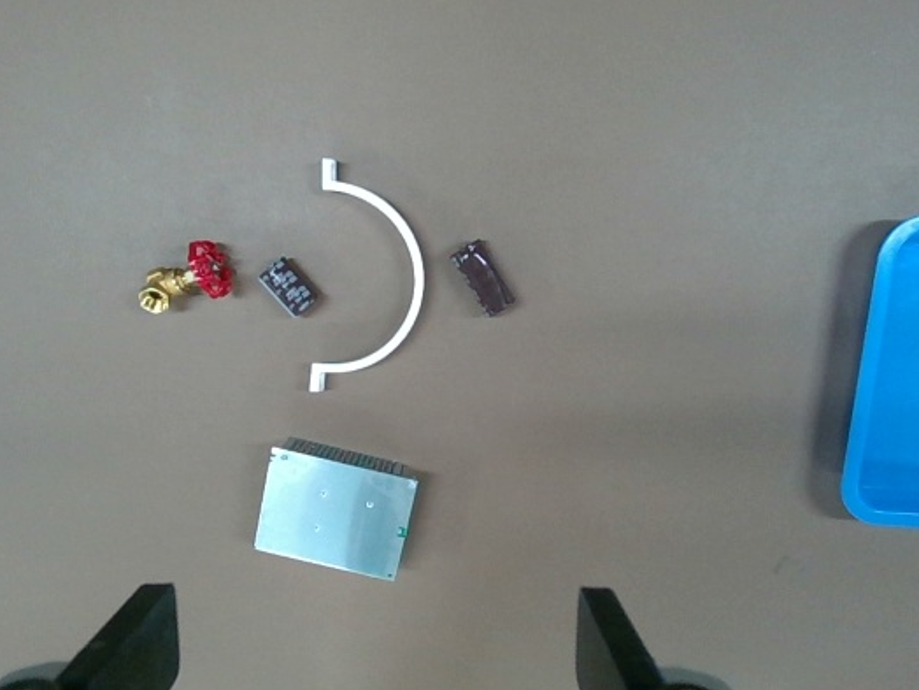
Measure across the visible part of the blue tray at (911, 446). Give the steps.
Actual span ~ 26.1 cm
Edges: (908, 220), (908, 525)
Apparent span = 525 - 220 = 305 px
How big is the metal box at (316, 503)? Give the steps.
Actual span ~ 12.8 cm
Edges: (265, 491), (406, 524)
Apparent span = sqrt((406 - 265)**2 + (524 - 491)**2) = 145 px
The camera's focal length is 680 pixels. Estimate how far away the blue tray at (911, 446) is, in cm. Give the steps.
Depth = focal length * actual span / apparent span = 680 * 26.1 / 305 = 58.2 cm
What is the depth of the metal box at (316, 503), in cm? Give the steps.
Depth = focal length * actual span / apparent span = 680 * 12.8 / 145 = 60.0 cm
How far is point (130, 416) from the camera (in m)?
0.630
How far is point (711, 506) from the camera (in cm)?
62.2
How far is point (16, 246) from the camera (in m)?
0.605
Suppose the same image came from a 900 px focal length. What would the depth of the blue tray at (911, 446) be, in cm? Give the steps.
Depth = focal length * actual span / apparent span = 900 * 26.1 / 305 = 77.0 cm
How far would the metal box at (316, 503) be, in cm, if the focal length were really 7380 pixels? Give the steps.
Depth = focal length * actual span / apparent span = 7380 * 12.8 / 145 = 651.5 cm
